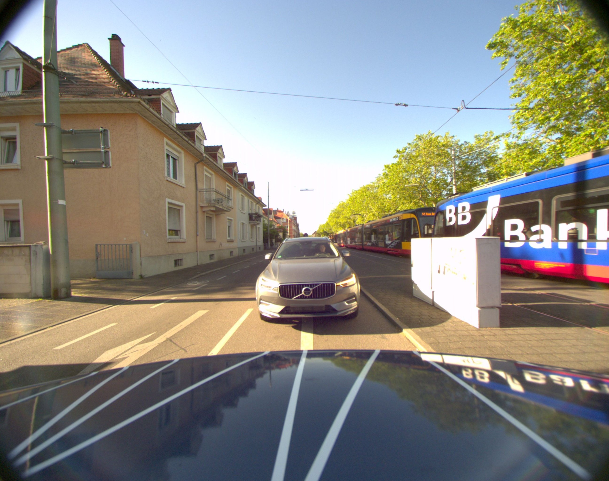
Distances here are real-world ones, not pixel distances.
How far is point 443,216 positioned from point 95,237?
15939 millimetres

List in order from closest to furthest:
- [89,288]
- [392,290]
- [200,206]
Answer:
[392,290] < [89,288] < [200,206]

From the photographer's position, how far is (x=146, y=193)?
9712mm

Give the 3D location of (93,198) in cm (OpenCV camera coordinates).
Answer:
(-912, -189, 919)

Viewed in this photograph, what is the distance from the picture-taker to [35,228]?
925 cm

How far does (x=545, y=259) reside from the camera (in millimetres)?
6128

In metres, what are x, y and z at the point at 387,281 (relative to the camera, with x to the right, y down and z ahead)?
(2.98, 1.40, 7.85)

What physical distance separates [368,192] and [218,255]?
33.0 meters

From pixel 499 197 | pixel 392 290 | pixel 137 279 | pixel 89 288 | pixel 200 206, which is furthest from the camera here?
pixel 200 206

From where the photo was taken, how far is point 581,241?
533cm

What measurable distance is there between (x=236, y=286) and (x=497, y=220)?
989 cm

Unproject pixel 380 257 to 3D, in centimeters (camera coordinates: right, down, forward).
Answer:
(595, 120, 1708)

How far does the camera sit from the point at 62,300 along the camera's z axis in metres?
5.90

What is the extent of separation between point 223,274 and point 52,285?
6250 mm

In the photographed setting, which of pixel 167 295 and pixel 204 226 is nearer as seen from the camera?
pixel 167 295

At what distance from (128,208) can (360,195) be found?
43.8 m

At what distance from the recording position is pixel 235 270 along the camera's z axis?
13.0m

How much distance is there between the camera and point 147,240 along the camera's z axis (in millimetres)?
9738

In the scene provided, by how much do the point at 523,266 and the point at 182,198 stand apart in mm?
15607

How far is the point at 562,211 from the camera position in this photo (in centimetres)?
569

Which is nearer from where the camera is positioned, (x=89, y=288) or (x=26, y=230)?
(x=89, y=288)

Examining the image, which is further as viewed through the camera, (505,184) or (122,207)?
(122,207)

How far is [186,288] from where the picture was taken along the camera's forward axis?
8230 millimetres
